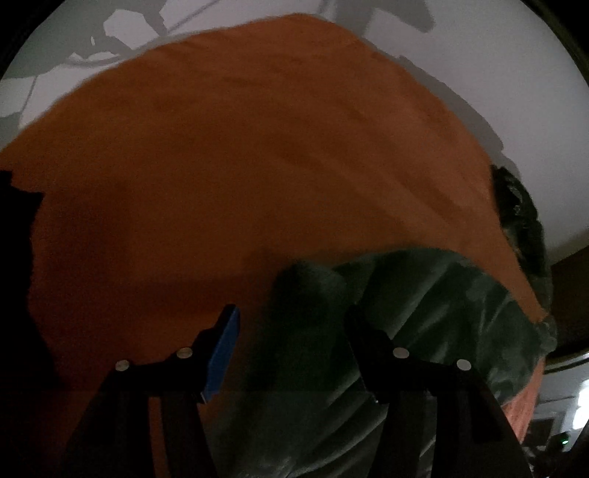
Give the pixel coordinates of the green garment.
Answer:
(423, 313)

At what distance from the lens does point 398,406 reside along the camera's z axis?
0.055 meters

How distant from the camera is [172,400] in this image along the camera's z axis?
5.6cm

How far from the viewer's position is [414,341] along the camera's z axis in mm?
180

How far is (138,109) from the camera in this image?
0.186m
